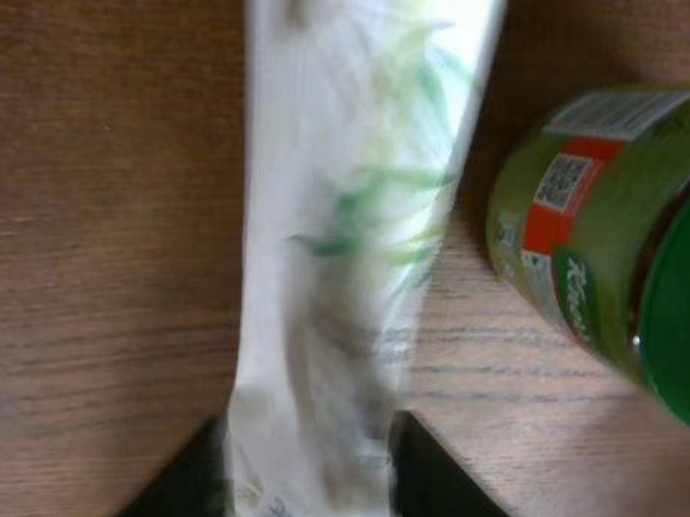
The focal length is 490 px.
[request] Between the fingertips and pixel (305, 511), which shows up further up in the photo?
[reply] the fingertips
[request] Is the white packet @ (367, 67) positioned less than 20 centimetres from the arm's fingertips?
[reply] yes
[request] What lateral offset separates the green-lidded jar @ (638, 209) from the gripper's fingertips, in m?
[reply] right: 0.055 metres
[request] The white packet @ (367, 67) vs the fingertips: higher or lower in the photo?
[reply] higher
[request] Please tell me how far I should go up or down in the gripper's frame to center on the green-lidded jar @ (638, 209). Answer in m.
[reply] up: 0.046 metres
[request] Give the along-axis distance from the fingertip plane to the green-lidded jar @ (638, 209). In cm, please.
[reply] roughly 0.5 centimetres
